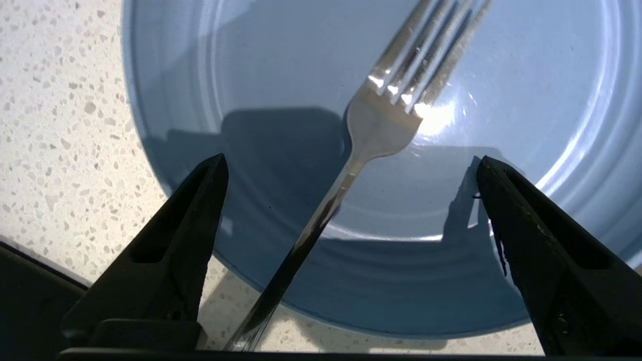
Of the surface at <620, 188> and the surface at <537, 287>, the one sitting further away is the surface at <620, 188>.
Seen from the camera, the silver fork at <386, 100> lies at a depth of 4.8 inches.
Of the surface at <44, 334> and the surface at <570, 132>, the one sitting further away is the surface at <44, 334>.
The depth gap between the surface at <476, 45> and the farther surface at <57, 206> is 0.9 inches.
